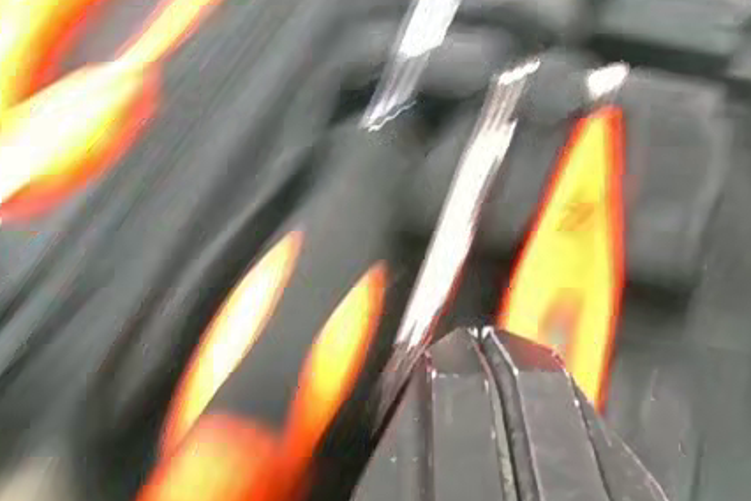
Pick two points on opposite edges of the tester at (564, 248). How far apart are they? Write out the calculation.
Actual size ≈ 2.0 cm
Endpoints: (526, 241), (625, 260)
Size in pixels = √((625 − 526)² + (260 − 241)²) = 101 px
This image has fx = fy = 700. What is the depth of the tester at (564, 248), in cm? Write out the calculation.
Distance = focal length × actual size ÷ size in pixels = 700 × 2.0 ÷ 101 = 13.9 cm
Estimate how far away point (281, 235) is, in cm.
12.4
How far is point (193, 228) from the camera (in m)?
0.119
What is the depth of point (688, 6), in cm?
17.8
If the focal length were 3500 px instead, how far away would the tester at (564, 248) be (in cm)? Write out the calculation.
Distance = focal length × actual size ÷ size in pixels = 3500 × 2.0 ÷ 101 = 69.3 cm
